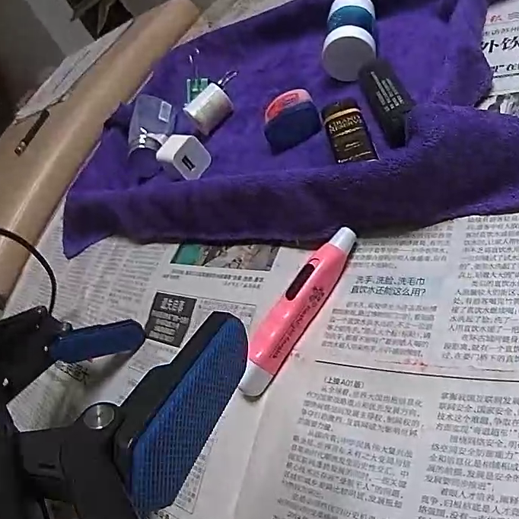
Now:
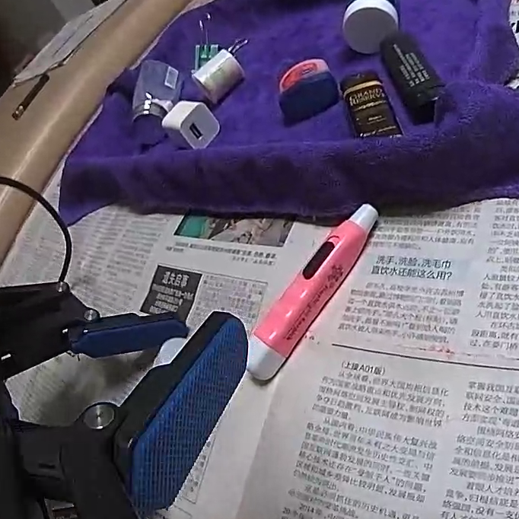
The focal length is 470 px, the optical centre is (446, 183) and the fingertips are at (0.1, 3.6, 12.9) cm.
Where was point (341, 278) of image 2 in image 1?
[323, 298]
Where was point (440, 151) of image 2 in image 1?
[406, 174]
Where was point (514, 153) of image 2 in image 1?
[480, 172]
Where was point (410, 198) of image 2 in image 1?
[384, 220]
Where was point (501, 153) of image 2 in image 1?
[467, 173]
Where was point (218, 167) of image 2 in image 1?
[208, 197]
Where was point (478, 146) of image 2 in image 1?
[444, 168]
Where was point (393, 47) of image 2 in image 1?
[370, 74]
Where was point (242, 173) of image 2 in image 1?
[229, 202]
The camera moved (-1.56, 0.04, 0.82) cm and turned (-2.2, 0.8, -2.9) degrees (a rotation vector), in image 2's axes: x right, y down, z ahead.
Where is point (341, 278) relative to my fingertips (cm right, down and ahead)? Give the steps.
In image 1: (323, 298)
Lens distortion: too large to triangulate
Estimated depth ≈ 19.4 cm
Right of the camera ≈ -4.5 cm
Down from the camera ≈ 4.0 cm
From the fingertips = (right, down, depth) - fingertips = (-4.5, 4.0, 19.4) - (0.1, 3.6, 12.9) = (-4.6, 0.4, 6.5) cm
Is that point where the fingertips would close? no
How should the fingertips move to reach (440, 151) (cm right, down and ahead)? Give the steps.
In image 1: (406, 174)
Lens distortion: small
Without the rotation = (406, 174) rotated by (2.2, -0.8, 2.9) degrees = (400, 154)
Shift in x = 400 - 440 = -40 px
Pixels from centre = 400 - 446 = -46 px
Depth = (focal length * move right - pixels from centre * move ahead) / shift = (470 * (-1.56) - (-46) * 0.82) / (-40) = (-733.2 - (-37.72)) / (-40) = -695.48 / (-40) = 17.4 cm
Right of the camera = (x - centre x) * depth / focal length = (440 - 446) * 17.4 / 470 = -0.2 cm
Down from the camera = (y - centre y) * depth / focal length = (151 - 183) * 17.4 / 470 = -1.2 cm
From the fingertips = (right, down, depth) - fingertips = (-0.2, -1.2, 17.4) - (0.1, 3.6, 12.9) = (-0.3, -4.8, 4.5) cm
Is that point where the fingertips would close? no
